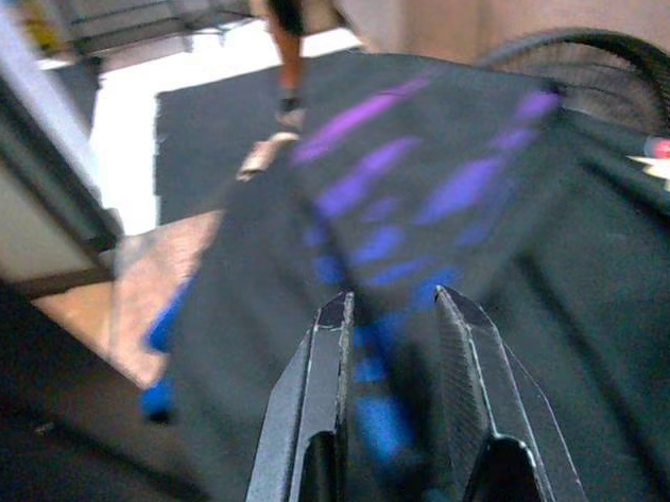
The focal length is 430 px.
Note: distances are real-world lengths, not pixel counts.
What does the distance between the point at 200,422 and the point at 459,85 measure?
0.181 meters

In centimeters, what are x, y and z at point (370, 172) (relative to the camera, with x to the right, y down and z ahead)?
(1.6, -3.6, 19.8)

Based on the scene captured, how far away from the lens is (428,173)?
0.180 metres

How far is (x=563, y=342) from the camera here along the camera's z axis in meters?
0.132

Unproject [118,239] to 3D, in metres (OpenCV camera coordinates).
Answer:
(-0.570, -0.030, 1.152)

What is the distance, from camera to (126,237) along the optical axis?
1.155 m

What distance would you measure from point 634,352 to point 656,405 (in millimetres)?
16

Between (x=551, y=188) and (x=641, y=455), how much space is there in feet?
0.289

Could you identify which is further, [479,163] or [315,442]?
[479,163]

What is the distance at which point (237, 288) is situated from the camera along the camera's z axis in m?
0.198

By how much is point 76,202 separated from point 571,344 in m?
1.140

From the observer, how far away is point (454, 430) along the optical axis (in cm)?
8.2

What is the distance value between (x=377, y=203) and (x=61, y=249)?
0.993 meters

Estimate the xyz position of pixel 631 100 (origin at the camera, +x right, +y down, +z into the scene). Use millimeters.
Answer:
(314, -160, 455)

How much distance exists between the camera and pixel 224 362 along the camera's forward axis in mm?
176

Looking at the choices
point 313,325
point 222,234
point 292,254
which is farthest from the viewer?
point 222,234

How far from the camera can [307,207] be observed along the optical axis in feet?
0.656

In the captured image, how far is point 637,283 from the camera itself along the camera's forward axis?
0.455ft

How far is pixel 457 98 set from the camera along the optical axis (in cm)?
19.2

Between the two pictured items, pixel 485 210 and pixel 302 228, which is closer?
pixel 485 210

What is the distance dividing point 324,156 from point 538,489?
18.3 centimetres

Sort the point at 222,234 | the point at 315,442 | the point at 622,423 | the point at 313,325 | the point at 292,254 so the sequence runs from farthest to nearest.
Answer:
the point at 222,234, the point at 292,254, the point at 622,423, the point at 313,325, the point at 315,442

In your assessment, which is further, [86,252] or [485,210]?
[86,252]
